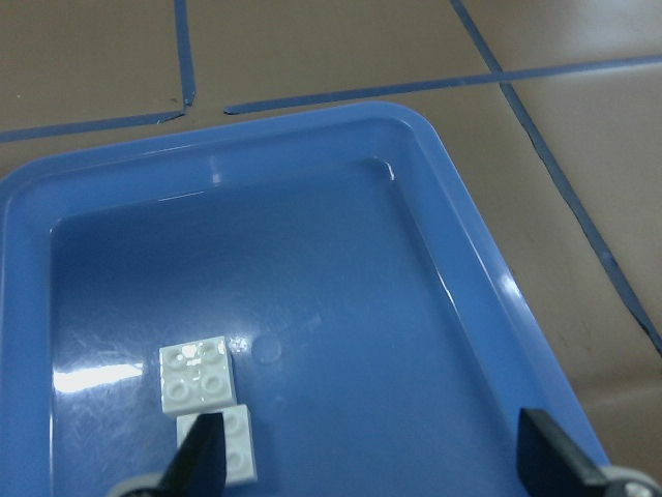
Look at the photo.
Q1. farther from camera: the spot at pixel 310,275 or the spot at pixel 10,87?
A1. The spot at pixel 10,87

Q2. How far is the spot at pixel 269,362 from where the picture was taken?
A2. 25.2 centimeters

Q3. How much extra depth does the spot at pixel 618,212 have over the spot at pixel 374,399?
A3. 7.0 centimeters

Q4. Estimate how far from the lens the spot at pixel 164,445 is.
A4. 22.9 centimeters

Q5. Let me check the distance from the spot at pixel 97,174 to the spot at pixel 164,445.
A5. 15.8 centimeters

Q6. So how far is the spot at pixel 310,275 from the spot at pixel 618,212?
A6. 20.7 centimeters

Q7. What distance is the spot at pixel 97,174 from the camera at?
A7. 28.1 centimeters

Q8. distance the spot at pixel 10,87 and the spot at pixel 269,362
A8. 28.9 centimeters

